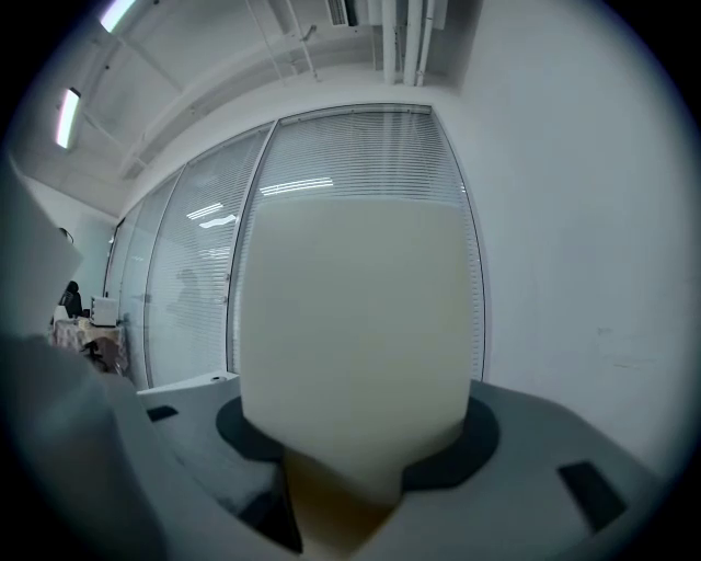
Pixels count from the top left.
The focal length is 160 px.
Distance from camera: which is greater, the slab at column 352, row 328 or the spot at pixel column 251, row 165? The spot at pixel column 251, row 165 is the more distant one.
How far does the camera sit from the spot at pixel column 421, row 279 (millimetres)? 59 mm, roughly.
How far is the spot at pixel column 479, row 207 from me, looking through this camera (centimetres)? Close to 59.2 cm.
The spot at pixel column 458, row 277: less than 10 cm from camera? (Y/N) Y
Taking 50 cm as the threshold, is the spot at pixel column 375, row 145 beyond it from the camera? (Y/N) Y
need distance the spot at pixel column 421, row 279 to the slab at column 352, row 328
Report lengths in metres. Best guess: 0.031 m.
